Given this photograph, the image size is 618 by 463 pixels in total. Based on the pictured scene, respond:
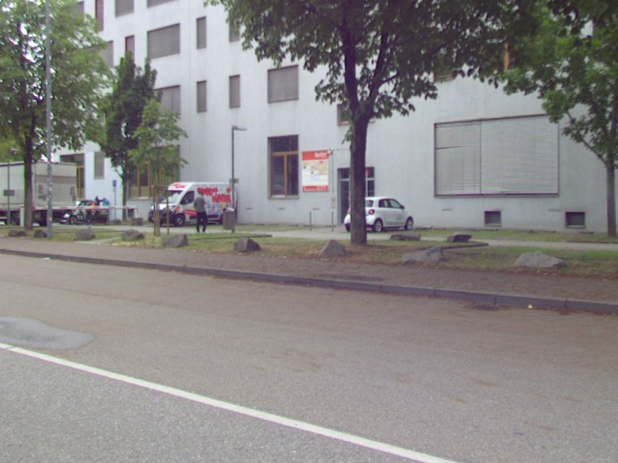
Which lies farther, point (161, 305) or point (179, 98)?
point (179, 98)

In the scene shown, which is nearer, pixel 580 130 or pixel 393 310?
pixel 393 310

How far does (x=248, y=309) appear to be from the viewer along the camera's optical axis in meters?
9.68

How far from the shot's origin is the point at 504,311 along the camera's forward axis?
931 cm

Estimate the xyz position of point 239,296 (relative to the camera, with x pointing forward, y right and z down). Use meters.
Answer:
(11.00, -1.13, 1.01)

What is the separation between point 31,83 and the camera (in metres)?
25.4

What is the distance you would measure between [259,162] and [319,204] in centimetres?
506

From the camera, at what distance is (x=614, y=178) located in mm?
24429

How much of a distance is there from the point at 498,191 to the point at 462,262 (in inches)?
710

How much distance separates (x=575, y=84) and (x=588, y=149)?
3.78m

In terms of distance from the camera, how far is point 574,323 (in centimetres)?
839

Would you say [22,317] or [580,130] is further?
[580,130]

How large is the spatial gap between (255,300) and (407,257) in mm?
4712

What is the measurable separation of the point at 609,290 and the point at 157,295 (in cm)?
686

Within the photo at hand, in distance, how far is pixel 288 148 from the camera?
4067cm

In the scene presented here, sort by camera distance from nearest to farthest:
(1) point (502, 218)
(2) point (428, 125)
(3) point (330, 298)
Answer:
(3) point (330, 298)
(1) point (502, 218)
(2) point (428, 125)

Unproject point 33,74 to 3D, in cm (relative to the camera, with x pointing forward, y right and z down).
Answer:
(2905, -1195, -661)

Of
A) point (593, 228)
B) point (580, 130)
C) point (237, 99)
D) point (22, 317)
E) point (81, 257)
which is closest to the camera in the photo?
point (22, 317)

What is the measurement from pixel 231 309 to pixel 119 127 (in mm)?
33306

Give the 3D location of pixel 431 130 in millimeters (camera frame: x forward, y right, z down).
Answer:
(32529, 5837, -4704)

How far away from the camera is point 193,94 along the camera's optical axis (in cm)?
4283

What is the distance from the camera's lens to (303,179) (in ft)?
123

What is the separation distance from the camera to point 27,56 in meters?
25.4
